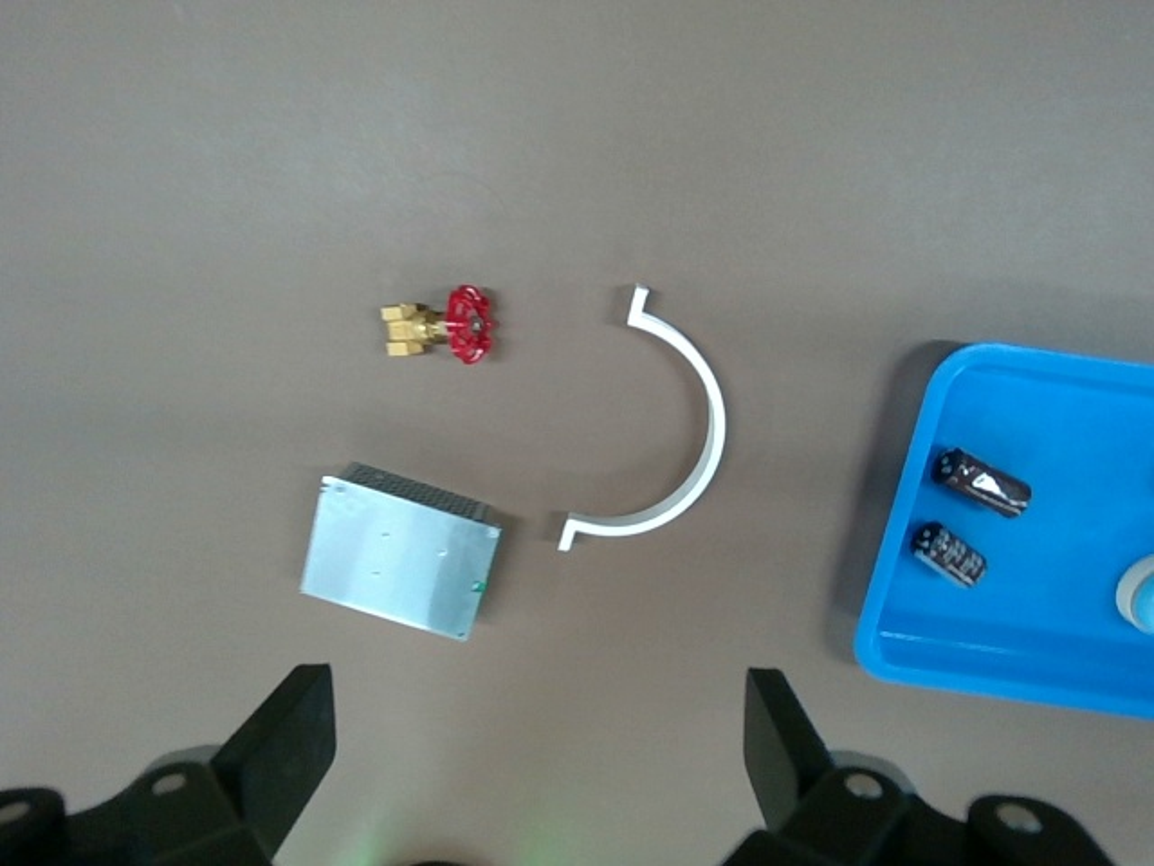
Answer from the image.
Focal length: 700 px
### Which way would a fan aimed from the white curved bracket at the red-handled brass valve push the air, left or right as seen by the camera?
Left

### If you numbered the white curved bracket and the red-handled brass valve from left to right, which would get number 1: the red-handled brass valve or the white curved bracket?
The red-handled brass valve

